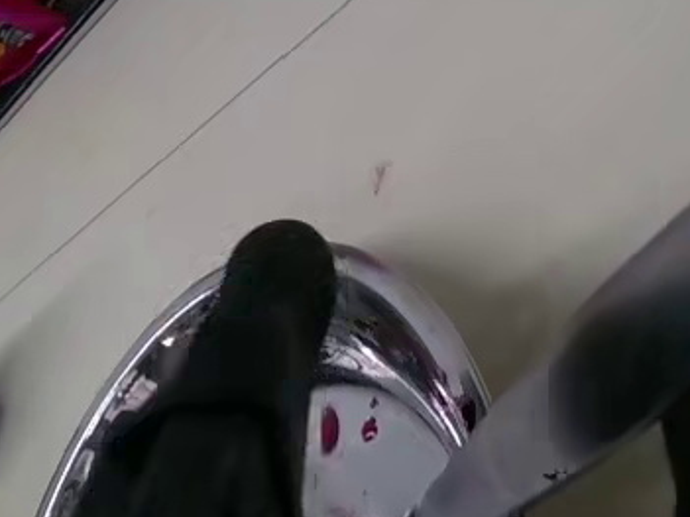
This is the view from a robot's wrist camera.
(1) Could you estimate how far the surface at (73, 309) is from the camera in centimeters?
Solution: The camera is 29.4 centimeters from the surface at (73, 309).
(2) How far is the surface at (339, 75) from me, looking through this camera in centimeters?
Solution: The surface at (339, 75) sits about 22.2 centimeters away.
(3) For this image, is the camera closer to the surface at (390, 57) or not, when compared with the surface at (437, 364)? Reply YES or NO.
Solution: NO
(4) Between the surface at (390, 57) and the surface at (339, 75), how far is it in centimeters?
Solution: roughly 2.1 centimeters
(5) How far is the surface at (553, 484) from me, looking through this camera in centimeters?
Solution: Its depth is about 8.2 centimeters.
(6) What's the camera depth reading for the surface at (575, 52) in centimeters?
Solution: Its depth is about 15.5 centimeters.
